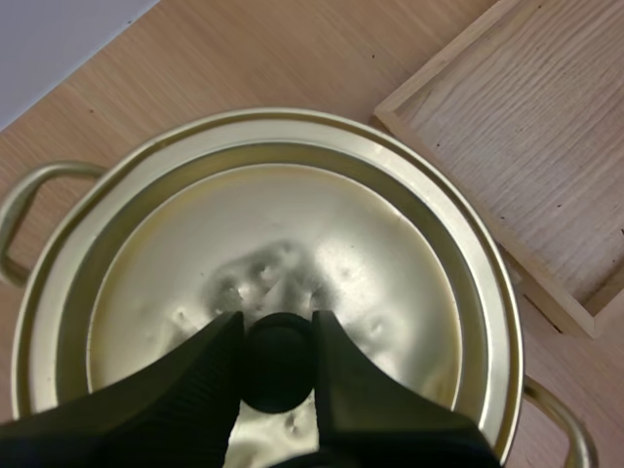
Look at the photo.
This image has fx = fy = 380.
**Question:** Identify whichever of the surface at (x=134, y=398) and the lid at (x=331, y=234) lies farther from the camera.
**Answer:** It would be the lid at (x=331, y=234).

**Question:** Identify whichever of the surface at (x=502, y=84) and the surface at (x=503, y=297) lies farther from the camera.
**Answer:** It would be the surface at (x=502, y=84).

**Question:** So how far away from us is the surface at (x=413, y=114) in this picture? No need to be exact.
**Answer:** Roughly 22 cm.

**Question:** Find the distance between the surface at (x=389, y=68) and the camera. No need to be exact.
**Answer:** 23 cm, roughly.

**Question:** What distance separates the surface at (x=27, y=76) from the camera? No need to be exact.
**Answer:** Its depth is about 22 cm.

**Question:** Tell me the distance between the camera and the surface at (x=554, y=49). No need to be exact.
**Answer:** It's roughly 22 cm from the lens.

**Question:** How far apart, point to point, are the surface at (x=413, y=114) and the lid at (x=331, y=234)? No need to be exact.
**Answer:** Roughly 11 cm in a straight line.

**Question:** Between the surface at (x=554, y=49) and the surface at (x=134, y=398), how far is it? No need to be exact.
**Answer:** Close to 27 cm.

